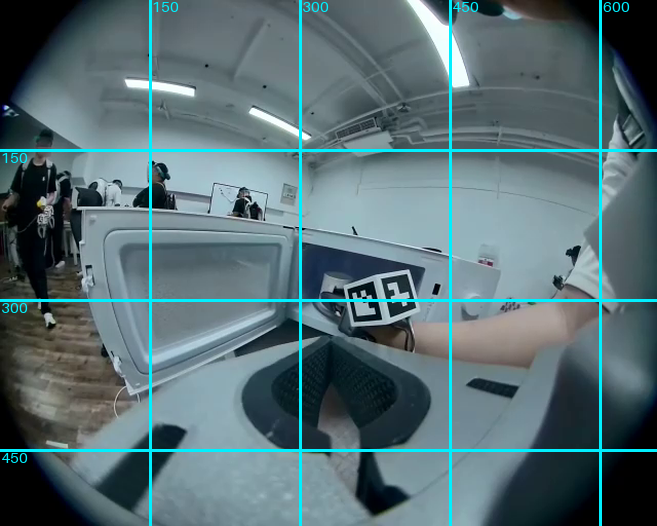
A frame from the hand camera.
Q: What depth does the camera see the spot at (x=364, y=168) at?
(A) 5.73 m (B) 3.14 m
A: B
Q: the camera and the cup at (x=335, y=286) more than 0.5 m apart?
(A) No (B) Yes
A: A
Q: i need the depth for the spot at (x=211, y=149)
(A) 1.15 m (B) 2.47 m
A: B
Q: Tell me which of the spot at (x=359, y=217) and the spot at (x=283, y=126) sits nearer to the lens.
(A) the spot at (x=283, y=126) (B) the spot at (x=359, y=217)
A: A
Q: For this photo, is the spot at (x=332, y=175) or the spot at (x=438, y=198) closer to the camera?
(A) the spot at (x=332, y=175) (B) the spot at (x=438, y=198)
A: B
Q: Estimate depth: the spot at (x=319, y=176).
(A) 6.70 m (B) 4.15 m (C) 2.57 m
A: B
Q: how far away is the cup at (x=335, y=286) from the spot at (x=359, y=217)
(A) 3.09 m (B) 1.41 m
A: A
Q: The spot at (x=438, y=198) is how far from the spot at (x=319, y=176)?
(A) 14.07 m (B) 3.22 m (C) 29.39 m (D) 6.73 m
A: B
